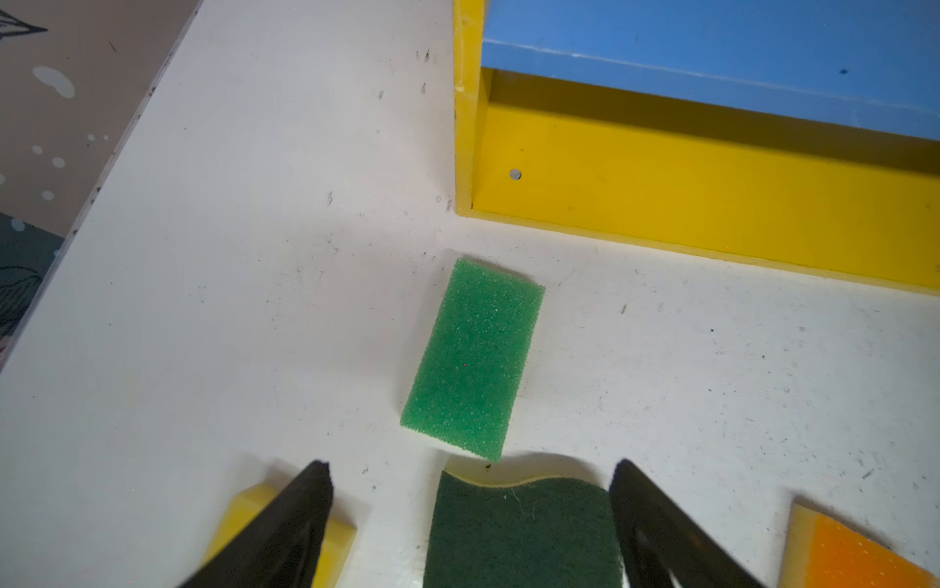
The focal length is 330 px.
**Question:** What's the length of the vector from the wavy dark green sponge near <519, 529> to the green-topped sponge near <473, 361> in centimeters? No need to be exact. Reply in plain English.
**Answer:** The segment joining the wavy dark green sponge near <519, 529> and the green-topped sponge near <473, 361> has a length of 9 centimeters.

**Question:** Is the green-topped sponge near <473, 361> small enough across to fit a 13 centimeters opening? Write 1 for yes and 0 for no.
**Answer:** 1

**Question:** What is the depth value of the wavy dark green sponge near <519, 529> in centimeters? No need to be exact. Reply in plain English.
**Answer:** The z-distance from the camera to the wavy dark green sponge near <519, 529> is 19 centimeters.

